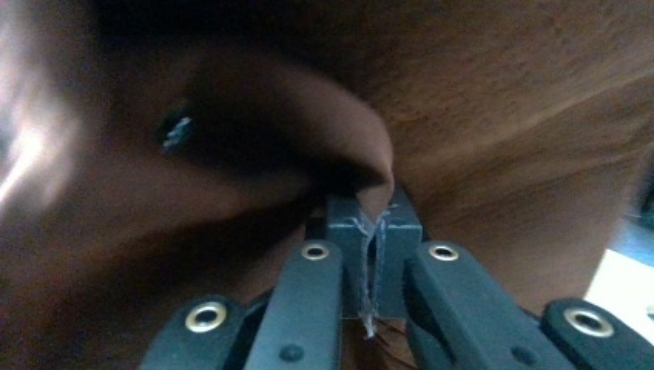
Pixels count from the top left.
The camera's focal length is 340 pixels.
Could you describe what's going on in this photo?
A dark grey gripper with metal-ringed joints has its fingertips at a fold of brown fabric. The cloth fills most of the dim view, and some pale threads or frayed bits cling to the fingertips. A bright white patch shows at the lower right.
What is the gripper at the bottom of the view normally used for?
Grasping and holding things
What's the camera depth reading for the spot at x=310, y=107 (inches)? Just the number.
4.3
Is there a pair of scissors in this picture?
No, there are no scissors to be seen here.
